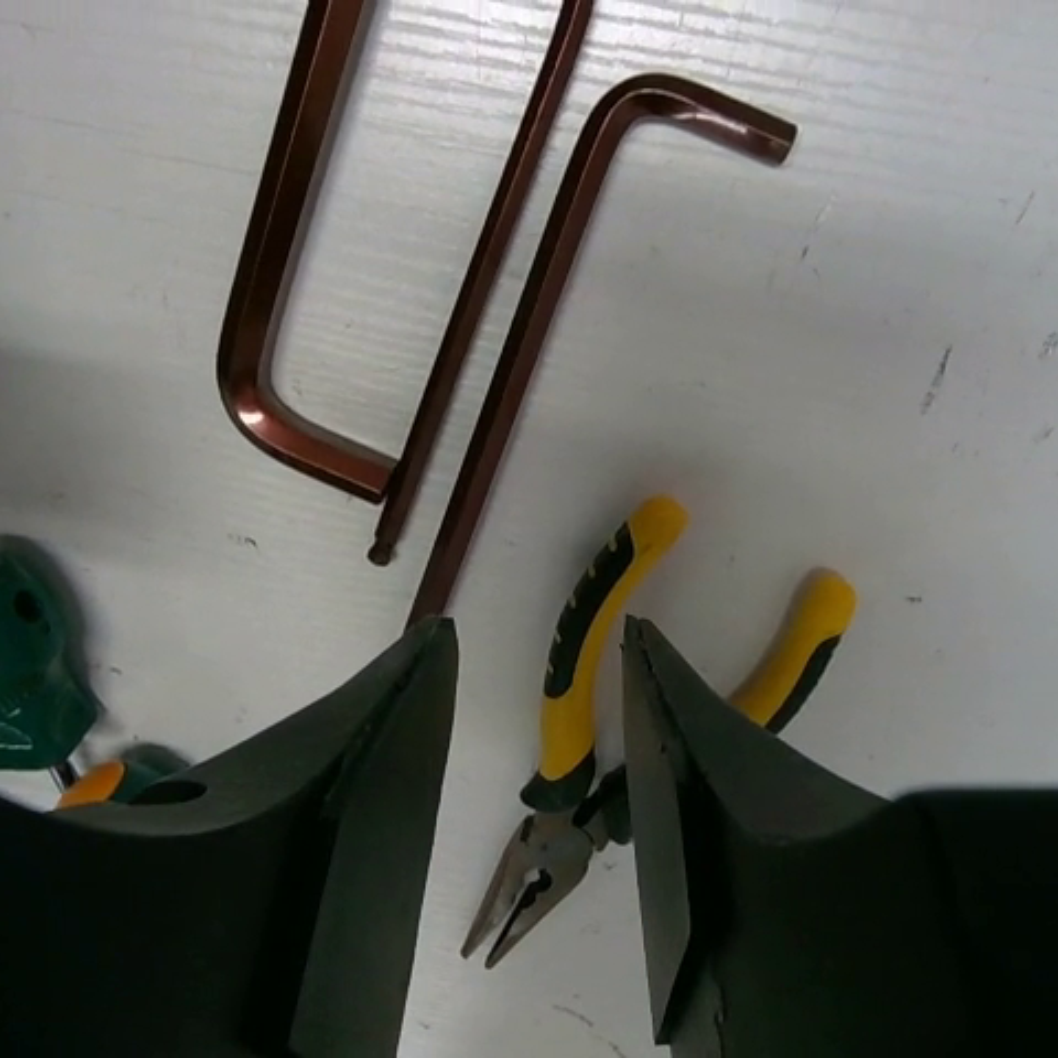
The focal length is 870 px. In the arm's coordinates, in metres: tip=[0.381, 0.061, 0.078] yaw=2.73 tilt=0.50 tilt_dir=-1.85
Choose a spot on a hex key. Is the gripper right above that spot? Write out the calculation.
Hex key: at (657, 98)
Going straight down, the gripper lands at: (568, 505)
Offset right in the image ≈ 0.019 m
Offset up in the image ≈ 0.090 m
Image right, in the arm's axes = (cos(yaw), sin(yaw)) = (cos(2.73), sin(2.73)) = (-0.916, 0.400)
Image up, in the arm's axes = (-sin(yaw), cos(yaw)) = (-0.400, -0.916)
Move = offset right × image right + offset up × image up = 0.019 × (-0.916, 0.400) + 0.090 × (-0.400, -0.916) = (-0.053, -0.075) m
Target = tip + move = (0.381, 0.061) + (-0.053, -0.075) = (0.328, -0.014) m
Length of the move = √((-0.053)² + (-0.075)²) = 0.092 m
Lined up (within 0.02 m)? 0.092 ≥ 0.02, so no
